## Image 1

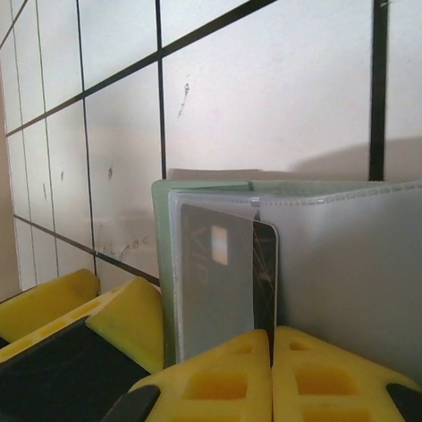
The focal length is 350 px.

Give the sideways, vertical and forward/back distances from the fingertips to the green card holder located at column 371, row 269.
About 23 millimetres right, 25 millimetres up and 1 millimetre forward.
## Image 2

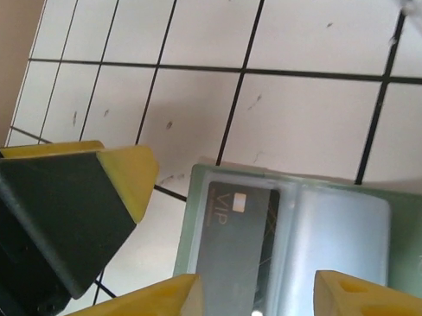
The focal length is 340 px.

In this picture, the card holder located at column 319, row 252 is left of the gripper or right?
From what I can see, right.
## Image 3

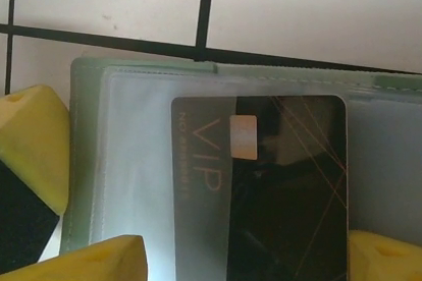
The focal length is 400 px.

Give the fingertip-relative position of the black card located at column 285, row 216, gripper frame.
It's 11 millimetres right, 5 millimetres up and 8 millimetres forward.
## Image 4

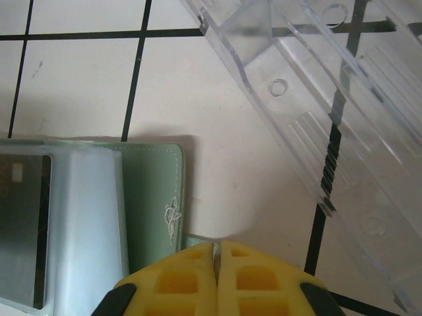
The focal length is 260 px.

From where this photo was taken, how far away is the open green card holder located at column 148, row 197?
Close to 127 millimetres.
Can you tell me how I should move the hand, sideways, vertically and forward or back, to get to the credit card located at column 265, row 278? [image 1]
That's 1 millimetre left, 9 millimetres up and 19 millimetres forward.
